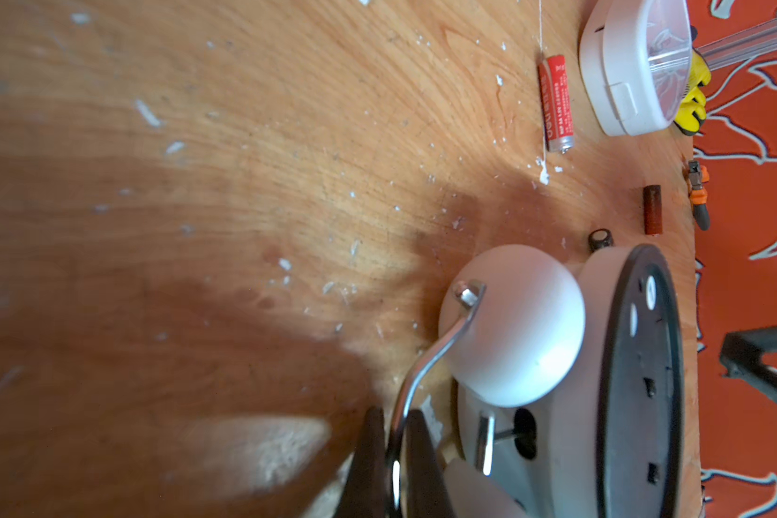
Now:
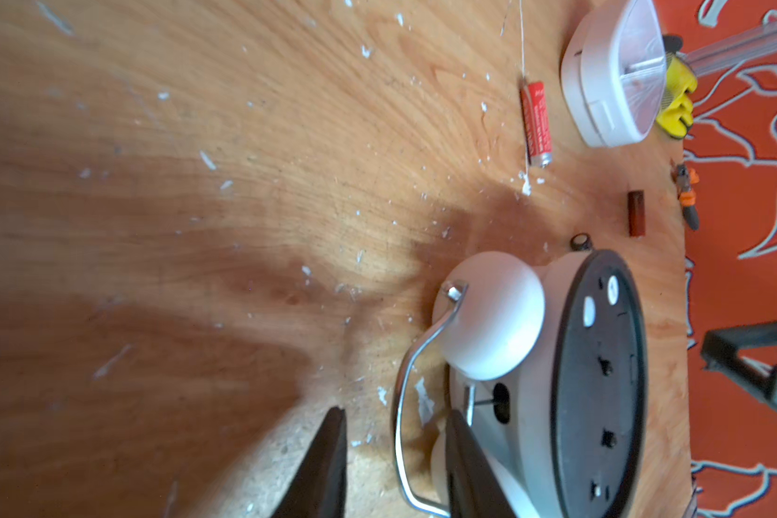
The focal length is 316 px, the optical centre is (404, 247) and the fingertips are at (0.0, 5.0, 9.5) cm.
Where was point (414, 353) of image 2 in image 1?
[421, 369]
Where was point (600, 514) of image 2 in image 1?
out of view
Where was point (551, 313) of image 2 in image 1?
[593, 323]
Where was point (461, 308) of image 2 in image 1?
[478, 314]
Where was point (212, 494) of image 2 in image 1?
out of view
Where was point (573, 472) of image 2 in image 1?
out of view
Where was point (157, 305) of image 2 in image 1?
[66, 309]
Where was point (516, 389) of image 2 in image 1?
[547, 419]
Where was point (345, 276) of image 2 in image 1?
[335, 273]
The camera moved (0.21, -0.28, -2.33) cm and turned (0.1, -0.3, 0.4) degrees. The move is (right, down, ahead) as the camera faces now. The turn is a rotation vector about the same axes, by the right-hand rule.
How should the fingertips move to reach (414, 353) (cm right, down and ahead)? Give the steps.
In image 1: (421, 369)
Lens distortion: small
With the camera's turn undone = (421, 369) rotated by (-0.1, 0.3, -0.4) degrees = (424, 370)
Parallax in y = 370 - 353 = 17 px
Pixels from centre = 370 - 247 = 123 px
Depth = (focal length * move down - pixels from centre * move ahead) / parallax = (316 * (-0.28) - 123 * (-2.33)) / 17 = (-88.48 - (-286.59)) / 17 = 198.11 / 17 = 11.7 cm
Right of the camera ≈ 0.4 cm
Down from the camera ≈ 3.6 cm
Offset = (right, down, depth) - fingertips = (0.4, 3.6, 11.7) - (0.0, 5.0, 9.5) = (0.4, -1.4, 2.2) cm
If I closed now, would that point be between the fingertips? no
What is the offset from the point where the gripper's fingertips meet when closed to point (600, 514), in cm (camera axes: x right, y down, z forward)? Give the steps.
In image 1: out of view, so can't triangulate
Depth by eye ≈ 12.6 cm
Right of the camera ≈ 7.8 cm
Down from the camera ≈ 10.0 cm
Offset = (right, down, depth) - fingertips = (7.8, 10.0, 12.6) - (0.0, 5.0, 9.5) = (7.8, 5.0, 3.1) cm
If I closed now, would that point be between the fingertips? no
